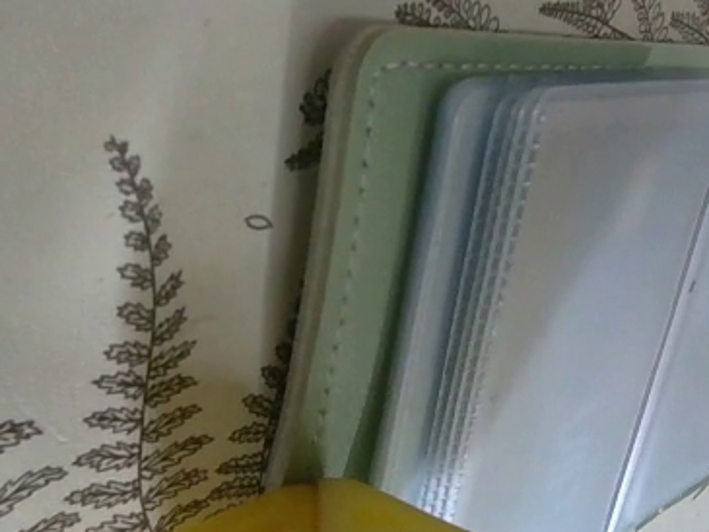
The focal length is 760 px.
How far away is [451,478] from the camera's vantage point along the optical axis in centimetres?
10.1

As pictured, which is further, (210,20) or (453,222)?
(453,222)

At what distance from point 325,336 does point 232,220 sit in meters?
0.018

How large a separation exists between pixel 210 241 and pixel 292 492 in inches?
1.28

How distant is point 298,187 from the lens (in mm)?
79

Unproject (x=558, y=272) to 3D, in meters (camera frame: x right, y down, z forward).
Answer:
(0.026, 0.001, 0.101)

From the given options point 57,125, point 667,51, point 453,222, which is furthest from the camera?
point 667,51

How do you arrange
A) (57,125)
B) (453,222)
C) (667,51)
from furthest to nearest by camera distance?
(667,51)
(453,222)
(57,125)

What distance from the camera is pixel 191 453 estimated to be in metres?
0.082

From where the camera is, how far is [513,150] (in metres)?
0.084

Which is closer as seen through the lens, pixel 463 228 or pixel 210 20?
pixel 210 20

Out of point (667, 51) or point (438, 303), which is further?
point (667, 51)

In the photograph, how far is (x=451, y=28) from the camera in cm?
8.6

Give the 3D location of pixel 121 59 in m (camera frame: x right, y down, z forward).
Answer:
(-0.019, -0.017, 0.061)

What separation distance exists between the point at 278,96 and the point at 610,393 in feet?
0.276

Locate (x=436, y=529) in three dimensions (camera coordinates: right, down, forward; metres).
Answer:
(0.008, 0.027, 0.079)

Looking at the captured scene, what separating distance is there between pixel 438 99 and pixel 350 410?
0.037 metres

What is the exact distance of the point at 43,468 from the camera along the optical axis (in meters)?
0.070

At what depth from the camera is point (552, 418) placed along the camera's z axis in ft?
0.380

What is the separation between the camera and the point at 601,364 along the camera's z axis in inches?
4.80

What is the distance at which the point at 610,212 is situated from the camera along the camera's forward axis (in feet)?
0.348
